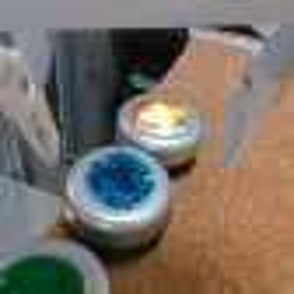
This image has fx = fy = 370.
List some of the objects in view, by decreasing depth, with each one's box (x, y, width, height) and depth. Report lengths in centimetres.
- glowing orange button: [133, 98, 56, 32]; 28.1 cm
- blue button: [88, 150, 66, 60]; 22.5 cm
- green button: [0, 256, 84, 38]; 18.1 cm

